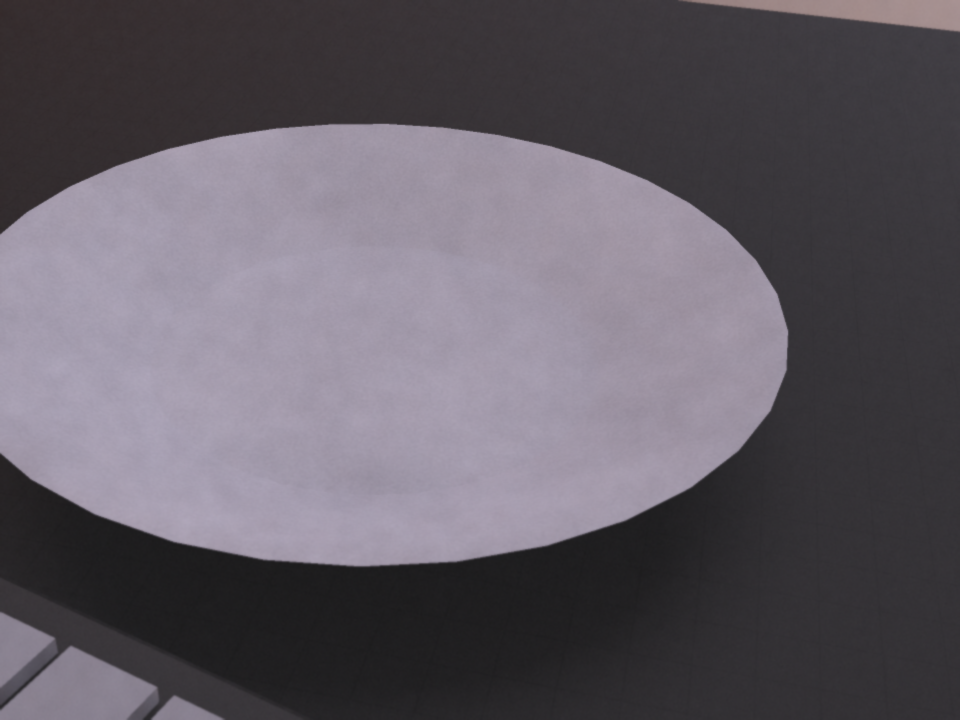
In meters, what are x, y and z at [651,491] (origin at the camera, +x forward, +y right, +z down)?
(0.213, 0.029, 0.022)

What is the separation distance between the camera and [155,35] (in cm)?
44.8

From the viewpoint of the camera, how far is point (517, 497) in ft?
0.742

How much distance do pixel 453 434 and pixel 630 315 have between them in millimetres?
58

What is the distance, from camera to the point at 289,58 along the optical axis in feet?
1.428

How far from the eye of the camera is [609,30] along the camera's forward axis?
18.73 inches

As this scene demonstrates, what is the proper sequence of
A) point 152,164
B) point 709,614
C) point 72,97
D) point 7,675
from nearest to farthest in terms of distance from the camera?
point 7,675 < point 709,614 < point 152,164 < point 72,97

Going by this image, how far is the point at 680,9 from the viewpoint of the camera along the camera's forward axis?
0.501 meters

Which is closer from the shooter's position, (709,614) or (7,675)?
(7,675)

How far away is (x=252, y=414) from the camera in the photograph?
255mm

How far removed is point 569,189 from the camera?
32.0 centimetres

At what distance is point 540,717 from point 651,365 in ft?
0.305

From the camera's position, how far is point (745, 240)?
13.28 inches

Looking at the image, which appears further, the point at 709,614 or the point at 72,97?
the point at 72,97

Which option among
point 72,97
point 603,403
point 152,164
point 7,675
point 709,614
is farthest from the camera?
point 72,97

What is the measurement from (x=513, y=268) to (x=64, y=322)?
0.352 ft

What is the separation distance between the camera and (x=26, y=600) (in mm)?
195

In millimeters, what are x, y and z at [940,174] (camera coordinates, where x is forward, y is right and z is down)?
(379, 140, -56)

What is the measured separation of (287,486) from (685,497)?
7.7cm

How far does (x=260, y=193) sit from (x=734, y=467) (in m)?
0.141

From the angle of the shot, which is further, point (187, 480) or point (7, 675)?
point (187, 480)

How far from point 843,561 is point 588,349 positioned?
76 mm

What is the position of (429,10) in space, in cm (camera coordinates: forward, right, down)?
(48.5, -2.0, -13.6)
